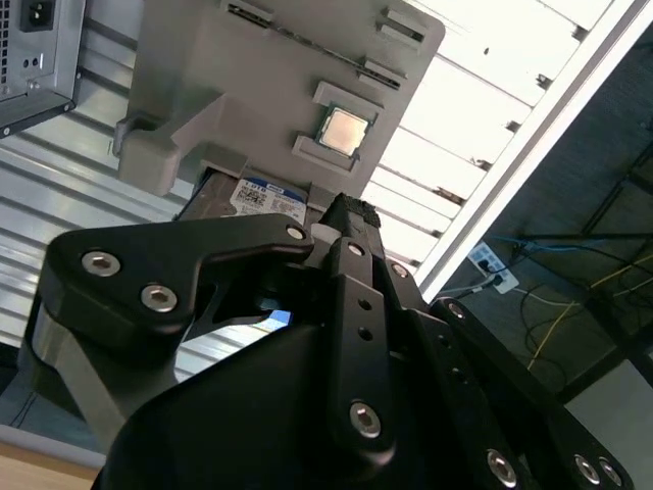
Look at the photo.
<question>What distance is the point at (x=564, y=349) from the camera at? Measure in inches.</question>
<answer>Around 62.3 inches.</answer>
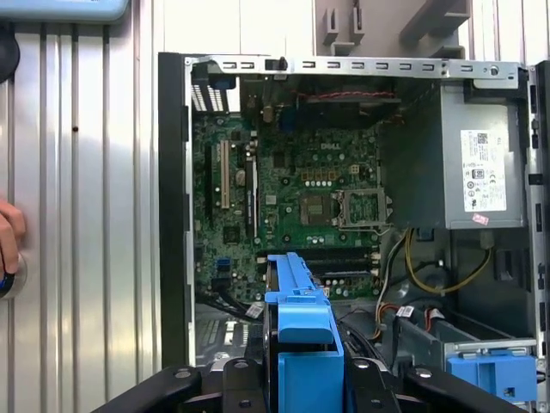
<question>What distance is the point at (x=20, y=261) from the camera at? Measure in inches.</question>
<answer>Around 16.8 inches.</answer>
